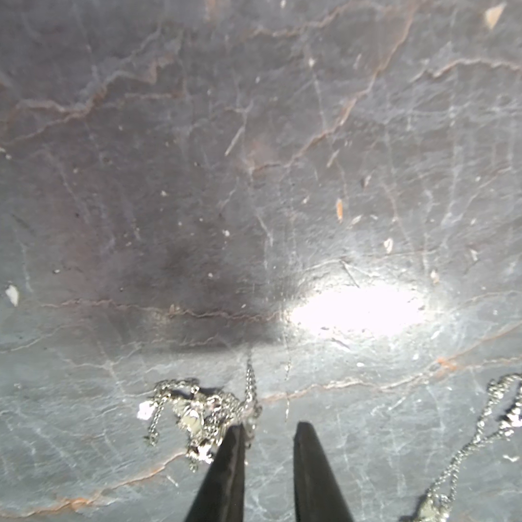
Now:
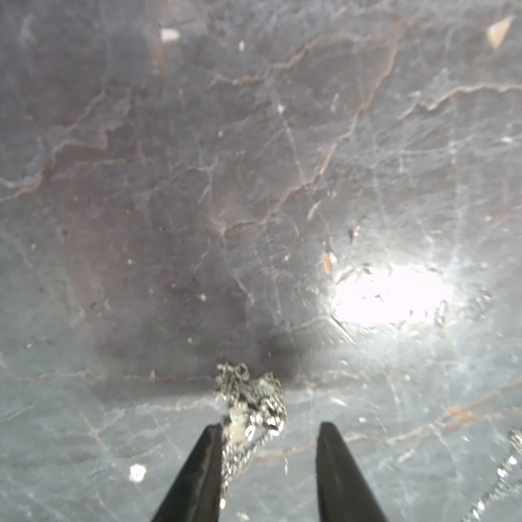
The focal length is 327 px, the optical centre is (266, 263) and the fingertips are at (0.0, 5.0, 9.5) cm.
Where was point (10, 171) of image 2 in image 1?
[63, 96]
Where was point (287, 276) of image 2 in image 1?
[304, 218]
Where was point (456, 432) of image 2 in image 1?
[442, 382]
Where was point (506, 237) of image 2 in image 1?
[492, 197]
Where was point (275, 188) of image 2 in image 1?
[300, 134]
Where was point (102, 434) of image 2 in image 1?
[117, 367]
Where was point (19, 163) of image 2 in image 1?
[73, 89]
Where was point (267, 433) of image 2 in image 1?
[273, 374]
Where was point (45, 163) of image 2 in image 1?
[97, 91]
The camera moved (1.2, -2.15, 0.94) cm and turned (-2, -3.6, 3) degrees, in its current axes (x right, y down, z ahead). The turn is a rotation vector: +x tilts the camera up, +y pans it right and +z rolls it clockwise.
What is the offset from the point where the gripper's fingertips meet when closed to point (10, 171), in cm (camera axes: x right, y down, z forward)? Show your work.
Match in image 1: (63, 96)
Lens distortion: small
Without the rotation = (63, 96) rotated by (2, 3.6, -3) degrees = (79, 98)
Parallax in y = 98 - 171 = -73 px
Pixels from centre = 98 - 263 = -165 px
Depth = (focal length * move down - pixels from centre * move ahead) / parallax = (327 * (-2.15) - (-165) * 0.94) / (-73) = (-703.05 - (-155.1)) / (-73) = -547.95 / (-73) = 7.5 cm
Right of the camera = (x - centre x) * depth / focal length = (10 - 266) * 7.5 / 327 = -5.9 cm
Down from the camera = (y - centre y) * depth / focal length = (171 - 263) * 7.5 / 327 = -2.1 cm
From the fingertips = (right, down, depth) - fingertips = (-5.9, -2.1, 7.5) - (0.0, 5.0, 9.5) = (-5.9, -7.1, -2.0) cm
Between the fingers? no
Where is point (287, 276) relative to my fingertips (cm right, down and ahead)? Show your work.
Match in image 1: (304, 218)
Lens distortion: small
Without the rotation = (304, 218) rotated by (2, 3.6, -3) degrees = (323, 203)
Parallax in y = 203 - 276 = -73 px
Pixels from centre = 203 - 263 = -60 px
Depth = (focal length * move down - pixels from centre * move ahead) / parallax = (327 * (-2.15) - (-60) * 0.94) / (-73) = (-703.05 - (-56.4)) / (-73) = -646.65 / (-73) = 8.9 cm
Right of the camera = (x - centre x) * depth / focal length = (287 - 266) * 8.9 / 327 = 0.6 cm
Down from the camera = (y - centre y) * depth / focal length = (276 - 263) * 8.9 / 327 = 0.4 cm
From the fingertips = (right, down, depth) - fingertips = (0.6, 0.4, 8.9) - (0.0, 5.0, 9.5) = (0.6, -4.6, -0.6) cm
Between the fingers? no
